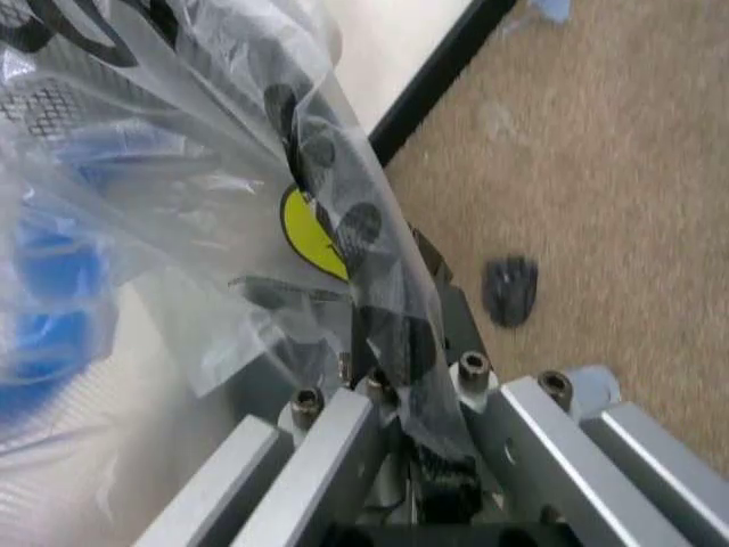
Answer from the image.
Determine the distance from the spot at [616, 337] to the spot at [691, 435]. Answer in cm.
7.5

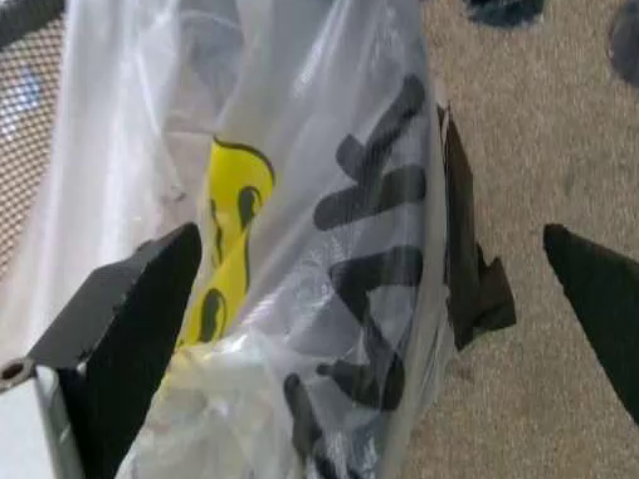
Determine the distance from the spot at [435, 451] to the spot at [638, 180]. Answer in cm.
20.9

